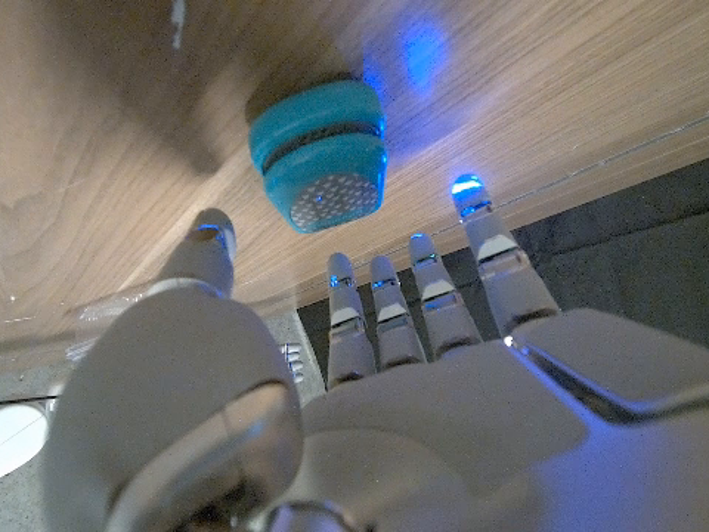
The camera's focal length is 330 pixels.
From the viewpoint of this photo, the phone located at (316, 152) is 4.4 inches away.
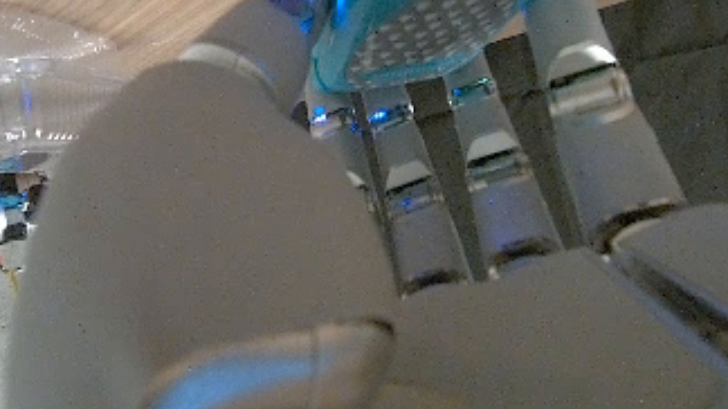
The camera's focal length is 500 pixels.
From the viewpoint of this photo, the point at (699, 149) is 27.1 inches away.
